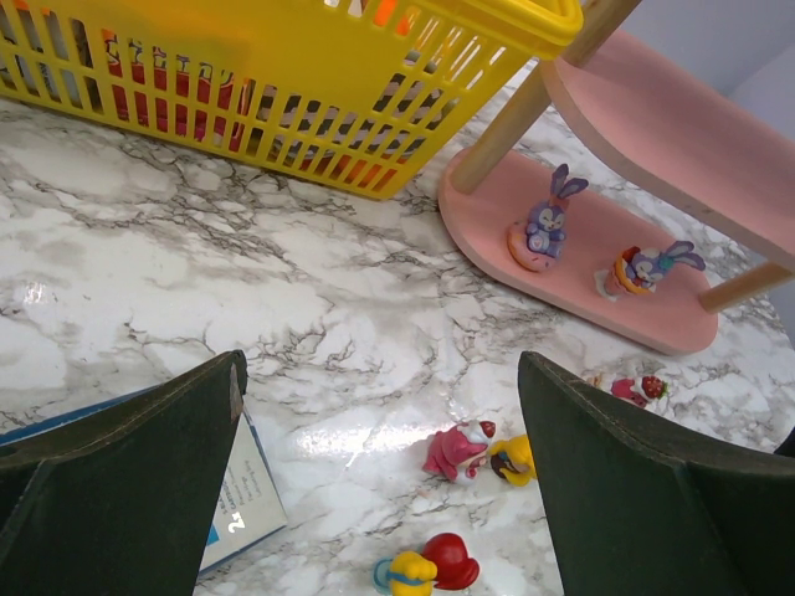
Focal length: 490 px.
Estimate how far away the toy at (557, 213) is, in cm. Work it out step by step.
Real span: about 10.3 cm
Edges: (519, 262), (584, 179)
Span in the image = sqrt((584 - 519)^2 + (262 - 179)^2) = 105 px
Depth = focal length * real span / span in the image = 490 * 10.3 / 105 = 48.1 cm
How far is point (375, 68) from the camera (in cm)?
33.1
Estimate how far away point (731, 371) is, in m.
0.62
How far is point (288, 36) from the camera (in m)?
0.31
